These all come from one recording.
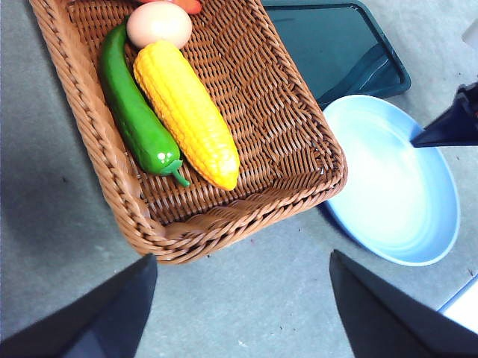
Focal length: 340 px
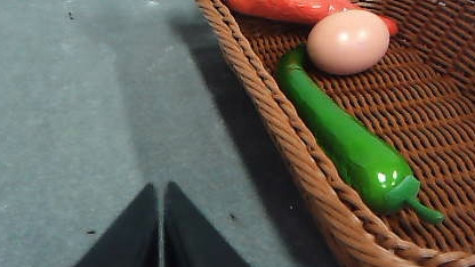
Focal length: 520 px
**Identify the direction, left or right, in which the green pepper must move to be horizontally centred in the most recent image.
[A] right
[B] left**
B

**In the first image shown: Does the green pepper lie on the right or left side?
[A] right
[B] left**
B

